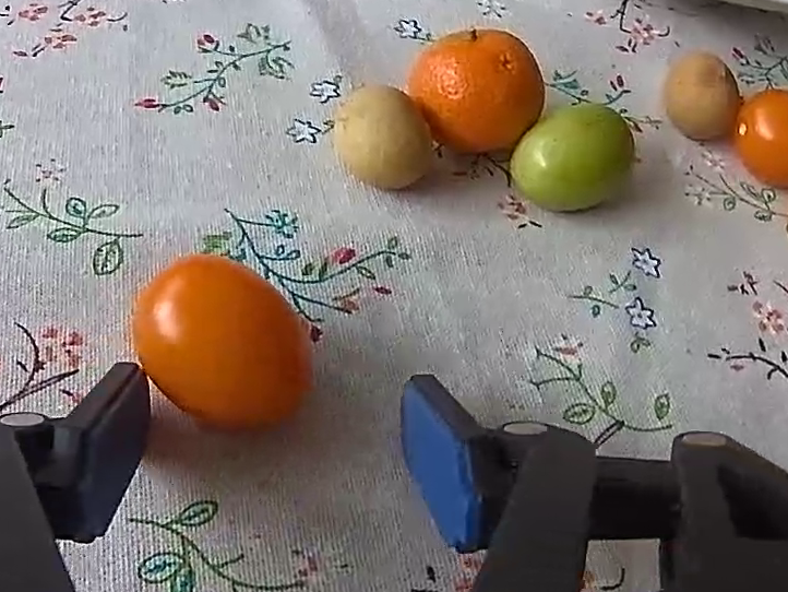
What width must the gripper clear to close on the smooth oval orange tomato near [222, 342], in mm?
About 36 millimeters

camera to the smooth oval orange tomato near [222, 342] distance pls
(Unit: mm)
About 145 millimeters

